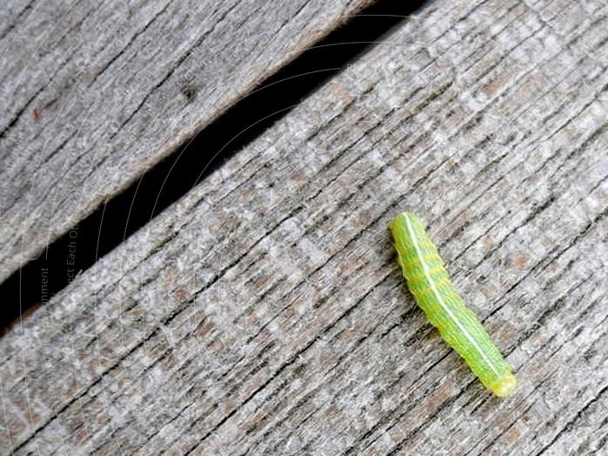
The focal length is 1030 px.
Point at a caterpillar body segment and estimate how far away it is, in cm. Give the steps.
Position in the image: (447, 305)
Opposite edges: (393, 220), (506, 396)
Apparent size = sqrt((506 - 393)**2 + (396 - 220)**2) = 209 px
Physical size ~ 3.1 cm
Depth = focal length * physical size / apparent size = 1030 * 3.1 / 209 = 15.3 cm
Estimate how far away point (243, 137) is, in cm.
16.0
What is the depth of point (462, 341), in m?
0.153
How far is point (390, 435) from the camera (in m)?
0.156
